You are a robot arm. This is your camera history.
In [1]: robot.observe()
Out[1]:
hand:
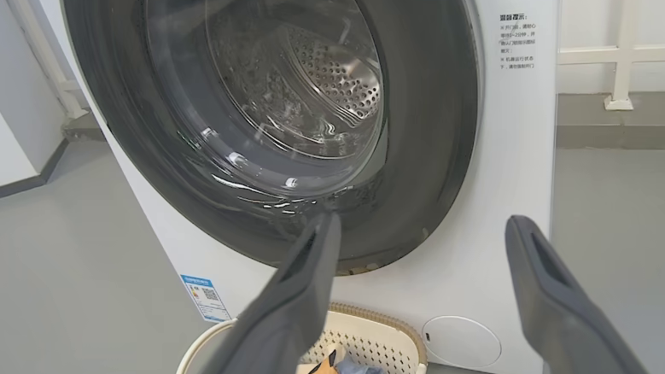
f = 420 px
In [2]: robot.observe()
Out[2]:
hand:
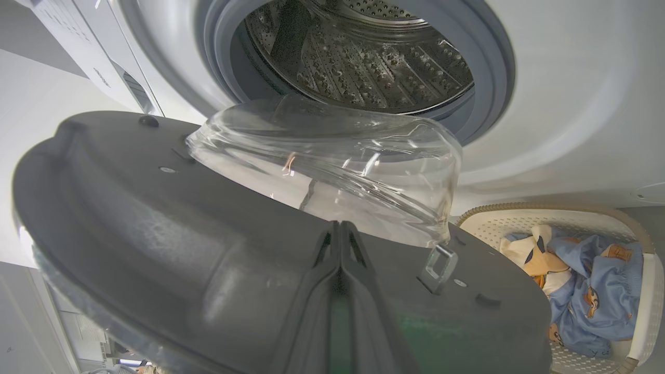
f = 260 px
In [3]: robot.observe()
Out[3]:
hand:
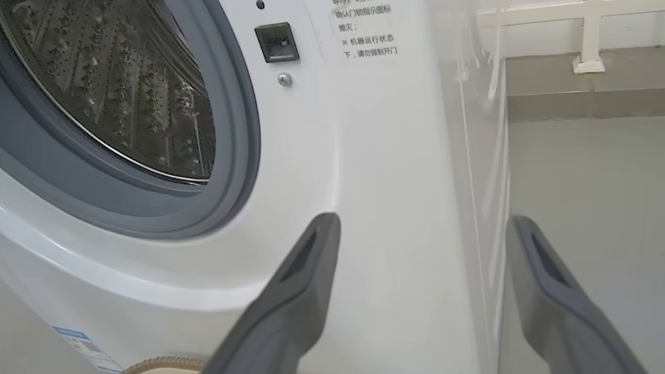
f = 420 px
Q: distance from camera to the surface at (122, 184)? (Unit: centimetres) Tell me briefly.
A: The camera is 45.9 cm from the surface at (122, 184).
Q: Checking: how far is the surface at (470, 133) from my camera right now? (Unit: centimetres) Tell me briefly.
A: Maybe 27.8 cm.
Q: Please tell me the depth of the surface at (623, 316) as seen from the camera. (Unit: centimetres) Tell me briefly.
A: 50.3 cm, roughly.
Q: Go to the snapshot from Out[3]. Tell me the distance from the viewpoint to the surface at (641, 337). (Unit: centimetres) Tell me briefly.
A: About 47.5 cm from the camera.
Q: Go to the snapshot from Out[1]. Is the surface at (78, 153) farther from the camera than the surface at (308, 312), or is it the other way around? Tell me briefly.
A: The surface at (78, 153) is the more distant one.
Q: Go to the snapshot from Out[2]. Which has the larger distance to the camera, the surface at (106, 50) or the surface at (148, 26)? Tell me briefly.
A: The surface at (106, 50) is further away.
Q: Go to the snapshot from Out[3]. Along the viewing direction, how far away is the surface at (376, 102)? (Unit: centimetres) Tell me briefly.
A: 22.2 cm.
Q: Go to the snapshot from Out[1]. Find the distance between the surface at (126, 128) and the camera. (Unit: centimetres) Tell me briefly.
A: 55.3 cm from the camera.
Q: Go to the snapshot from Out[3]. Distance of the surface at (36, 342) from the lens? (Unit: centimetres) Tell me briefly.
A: Maybe 81.6 cm.
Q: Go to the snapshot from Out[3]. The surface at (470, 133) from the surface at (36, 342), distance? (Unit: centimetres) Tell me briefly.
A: Roughly 85.7 cm in a straight line.
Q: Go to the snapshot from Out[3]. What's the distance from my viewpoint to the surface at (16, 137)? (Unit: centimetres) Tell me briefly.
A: The depth is 43.3 cm.
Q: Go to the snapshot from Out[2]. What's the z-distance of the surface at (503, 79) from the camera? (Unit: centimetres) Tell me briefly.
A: The surface at (503, 79) sits about 20.8 cm away.
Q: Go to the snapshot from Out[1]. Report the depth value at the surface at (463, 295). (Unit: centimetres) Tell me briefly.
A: Roughly 49.7 cm.
